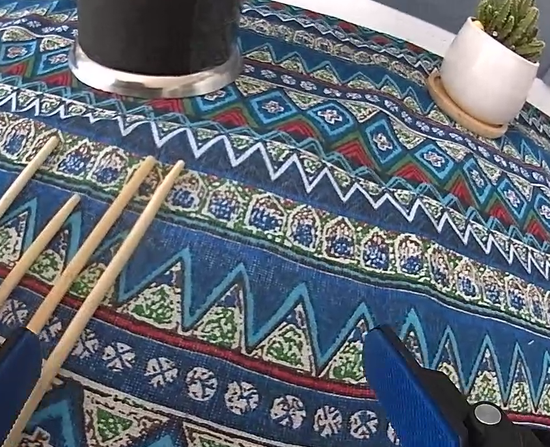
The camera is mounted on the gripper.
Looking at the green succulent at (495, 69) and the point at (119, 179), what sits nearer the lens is the point at (119, 179).
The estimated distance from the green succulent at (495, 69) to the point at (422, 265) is 7.2 in.
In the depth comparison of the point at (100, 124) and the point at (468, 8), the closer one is the point at (100, 124).
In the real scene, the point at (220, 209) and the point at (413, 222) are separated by 3.9 in, point to point.
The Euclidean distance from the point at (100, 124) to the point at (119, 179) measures 1.5 in.
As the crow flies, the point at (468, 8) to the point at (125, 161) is 18.5 in.
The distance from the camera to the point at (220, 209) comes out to 6.8 in.
